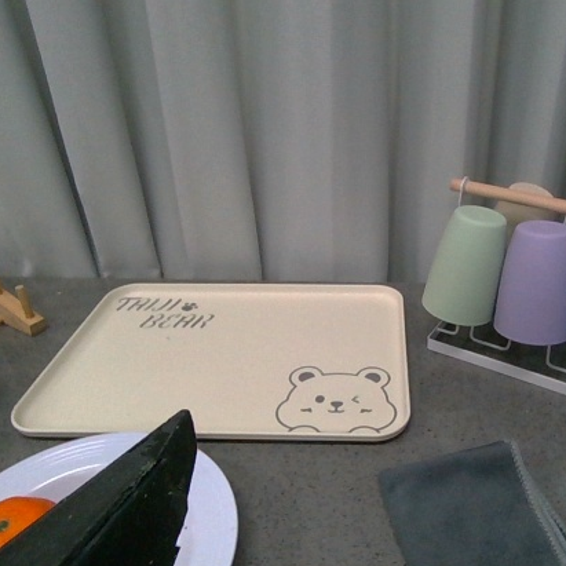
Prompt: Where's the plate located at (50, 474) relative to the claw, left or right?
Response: left

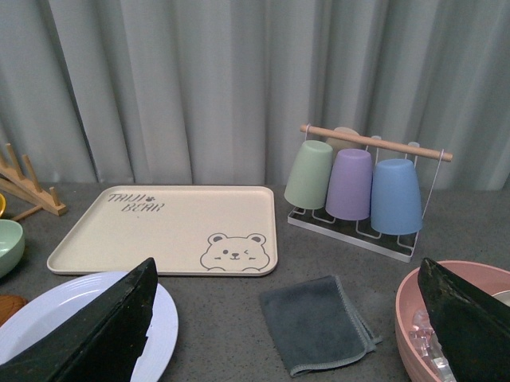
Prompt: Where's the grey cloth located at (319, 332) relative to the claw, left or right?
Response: right

